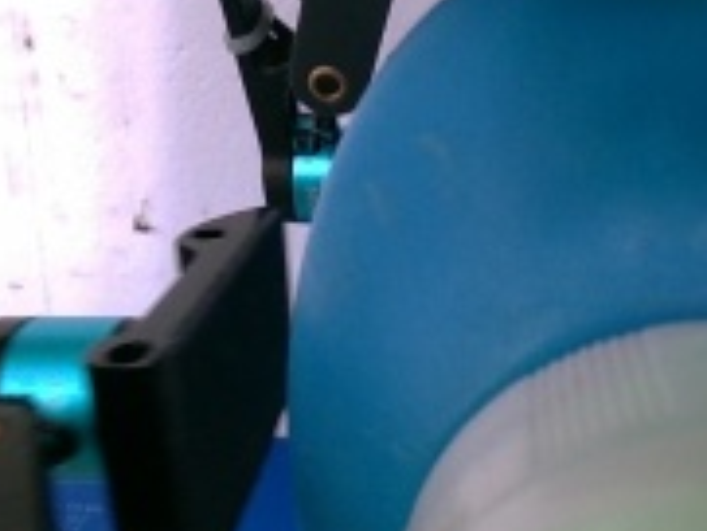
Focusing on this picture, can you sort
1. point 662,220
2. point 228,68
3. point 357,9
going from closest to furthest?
point 662,220, point 357,9, point 228,68

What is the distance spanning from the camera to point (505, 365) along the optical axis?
0.196 feet

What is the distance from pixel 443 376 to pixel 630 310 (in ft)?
0.047

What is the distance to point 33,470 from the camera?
7.3cm

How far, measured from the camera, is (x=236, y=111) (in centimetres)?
31.6

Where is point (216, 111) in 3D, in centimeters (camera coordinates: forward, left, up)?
(31.7, 4.8, 5.6)

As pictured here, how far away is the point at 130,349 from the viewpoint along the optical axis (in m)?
0.083

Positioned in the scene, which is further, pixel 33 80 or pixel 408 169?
pixel 33 80

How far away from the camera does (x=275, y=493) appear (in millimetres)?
313

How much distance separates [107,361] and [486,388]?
3.8cm

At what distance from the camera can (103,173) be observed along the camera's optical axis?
33.1 centimetres

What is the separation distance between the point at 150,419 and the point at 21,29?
27.5 centimetres

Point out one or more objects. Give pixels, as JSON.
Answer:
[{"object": "bottle", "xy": [662, 169]}]

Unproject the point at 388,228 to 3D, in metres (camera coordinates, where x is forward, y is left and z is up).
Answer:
(0.069, -0.003, 0.003)

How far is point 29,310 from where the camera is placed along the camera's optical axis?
1.154 feet

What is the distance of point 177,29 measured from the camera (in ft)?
1.019

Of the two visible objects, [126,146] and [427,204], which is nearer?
[427,204]

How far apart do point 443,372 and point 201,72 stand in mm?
271
